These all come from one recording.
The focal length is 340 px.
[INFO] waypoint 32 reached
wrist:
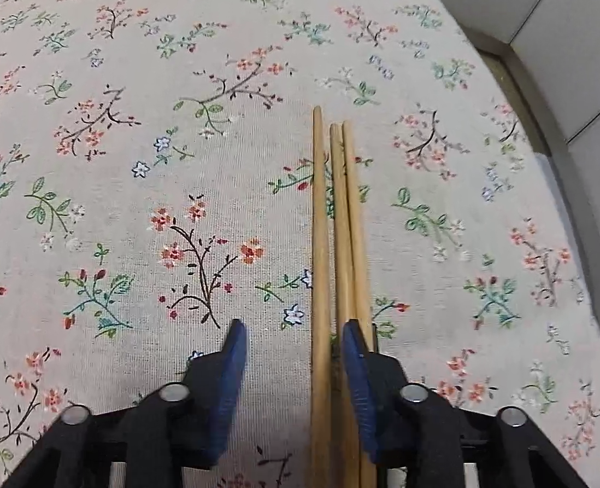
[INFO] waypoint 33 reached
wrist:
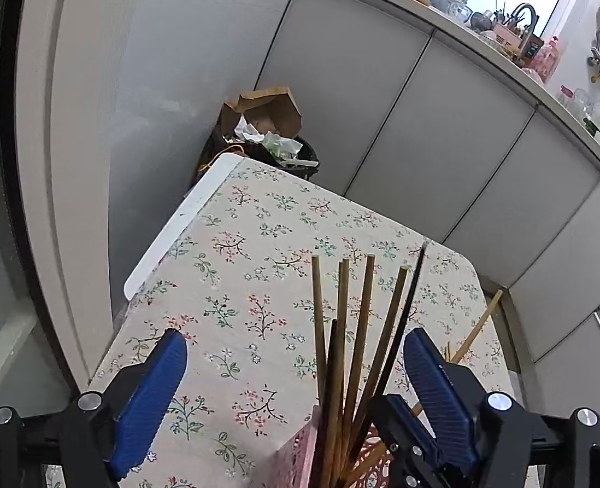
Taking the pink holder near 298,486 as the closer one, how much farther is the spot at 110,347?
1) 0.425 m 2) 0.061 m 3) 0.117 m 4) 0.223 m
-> 3
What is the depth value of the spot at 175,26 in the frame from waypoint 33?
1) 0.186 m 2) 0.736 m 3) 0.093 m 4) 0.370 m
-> 4
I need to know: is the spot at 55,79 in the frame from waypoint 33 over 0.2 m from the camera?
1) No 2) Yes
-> 1
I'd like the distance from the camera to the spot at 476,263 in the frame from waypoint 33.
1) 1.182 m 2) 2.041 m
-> 1
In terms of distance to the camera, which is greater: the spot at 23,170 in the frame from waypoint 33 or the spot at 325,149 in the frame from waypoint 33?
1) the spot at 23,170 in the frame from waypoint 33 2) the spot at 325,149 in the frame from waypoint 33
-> 2
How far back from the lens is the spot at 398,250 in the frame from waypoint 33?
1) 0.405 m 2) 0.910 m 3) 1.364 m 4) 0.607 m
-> 4
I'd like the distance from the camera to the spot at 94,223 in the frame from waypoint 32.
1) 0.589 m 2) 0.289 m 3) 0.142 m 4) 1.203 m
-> 3
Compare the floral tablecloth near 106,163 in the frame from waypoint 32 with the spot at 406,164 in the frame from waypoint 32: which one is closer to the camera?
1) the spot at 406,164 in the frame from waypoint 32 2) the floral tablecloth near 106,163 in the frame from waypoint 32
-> 2
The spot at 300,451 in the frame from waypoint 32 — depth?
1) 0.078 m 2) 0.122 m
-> 2
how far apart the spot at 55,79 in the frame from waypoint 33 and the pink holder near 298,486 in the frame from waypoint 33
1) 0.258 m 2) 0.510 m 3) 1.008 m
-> 1
